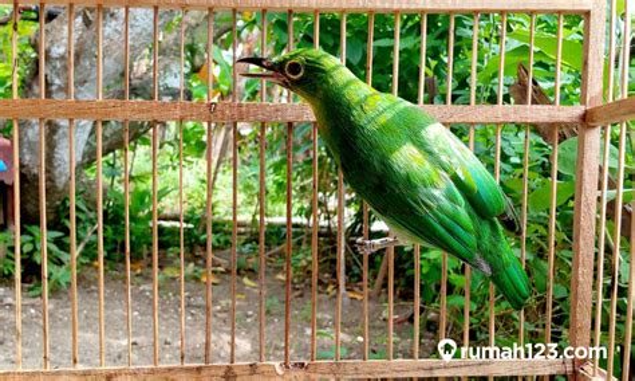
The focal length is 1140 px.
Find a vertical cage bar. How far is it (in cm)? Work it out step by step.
Pixel: (154, 189)
Opposite edges: (154, 7), (154, 364)
Size in the image = 364 - 7 = 357 px
Physical size ~ 20.6 cm
Depth = focal length * physical size / size in the image = 1140 * 20.6 / 357 = 65.8 cm
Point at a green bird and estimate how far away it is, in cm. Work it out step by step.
Pixel: (405, 167)
Opposite edges: (284, 54), (528, 282)
Size in the image = sqrt((528 - 284)**2 + (282 - 54)**2) = 334 px
Physical size ~ 17.9 cm
Depth = focal length * physical size / size in the image = 1140 * 17.9 / 334 = 61.1 cm
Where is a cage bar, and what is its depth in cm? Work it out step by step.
Pixel: (126, 181)
Opposite edges: (126, 7), (129, 364)
Size in the image = sqrt((129 - 126)**2 + (364 - 7)**2) = 357 px
Physical size ~ 20.4 cm
Depth = focal length * physical size / size in the image = 1140 * 20.4 / 357 = 65.1 cm
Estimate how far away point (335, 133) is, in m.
0.61
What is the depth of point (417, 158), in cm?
61.1
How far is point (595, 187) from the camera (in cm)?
66.7
